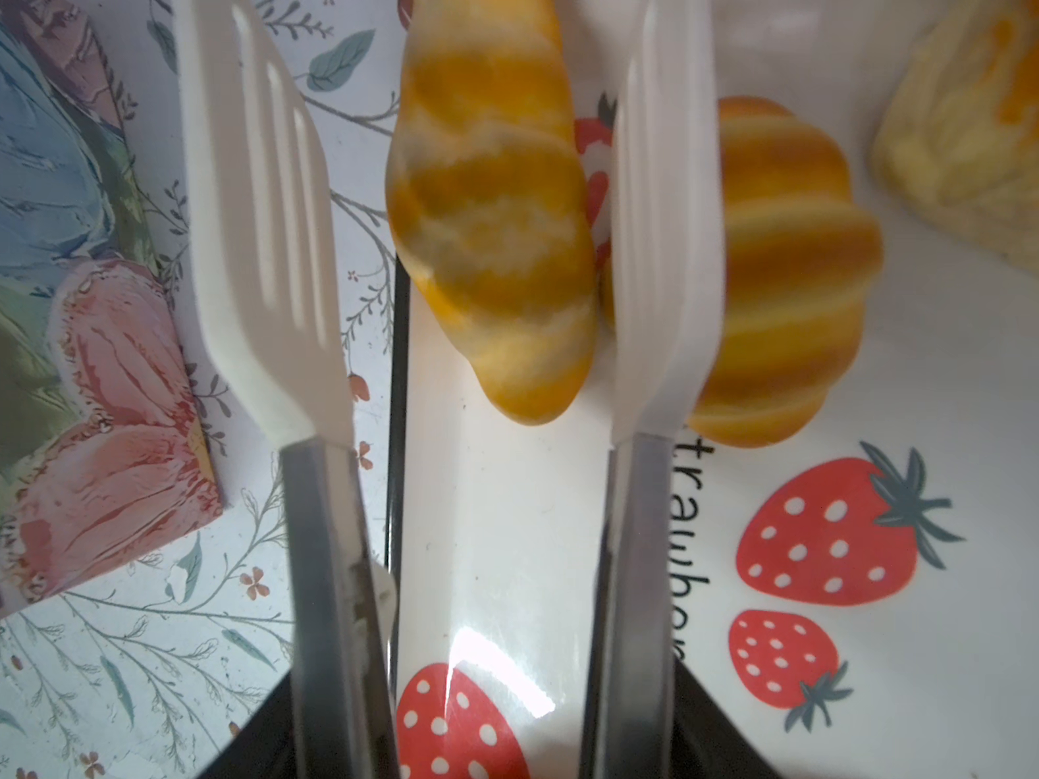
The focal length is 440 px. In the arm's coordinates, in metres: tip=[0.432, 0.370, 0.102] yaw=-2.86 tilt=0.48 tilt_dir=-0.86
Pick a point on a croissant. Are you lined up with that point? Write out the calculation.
Croissant: at (483, 176)
Where the gripper would land: (526, 520)
Error right in the image ≈ -0.005 m
Error up in the image ≈ 0.100 m
Image right, in the arm's axes = (cos(yaw), sin(yaw)) = (cos(-2.86), sin(-2.86)) = (-0.961, -0.278)
Image up, in the arm's axes = (-sin(yaw), cos(yaw)) = (0.278, -0.961)
Move = error right · image right + error up · image up = -0.005 · (-0.961, -0.278) + 0.100 · (0.278, -0.961) = (0.033, -0.095) m
Target = tip + move = (0.432, 0.370) + (0.033, -0.095) = (0.465, 0.275) m
Distance to move = √(0.033² + (-0.095)²) = 0.101 m
Lined up (within 0.02 m)? 0.101 ≥ 0.02, so no
